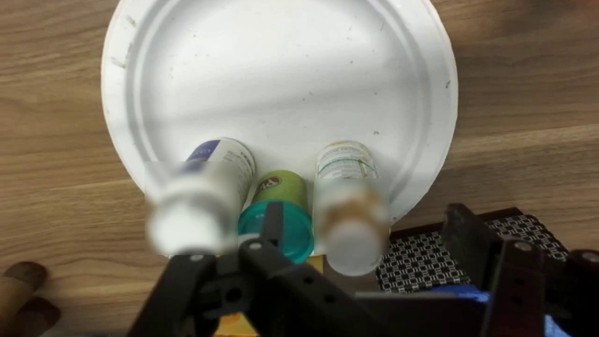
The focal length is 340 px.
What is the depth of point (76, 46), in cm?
21.8
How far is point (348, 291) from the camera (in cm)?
30.3
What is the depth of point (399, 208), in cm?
23.9
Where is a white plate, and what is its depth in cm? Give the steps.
Pixel: (288, 75)
Opposite edges: (104, 109), (456, 109)
Size in the image = 456 − 104 = 352 px
Real size ≈ 21.4 cm
Distance from the camera = focal length × real size ÷ size in the image = 340 × 21.4 ÷ 352 = 20.7 cm
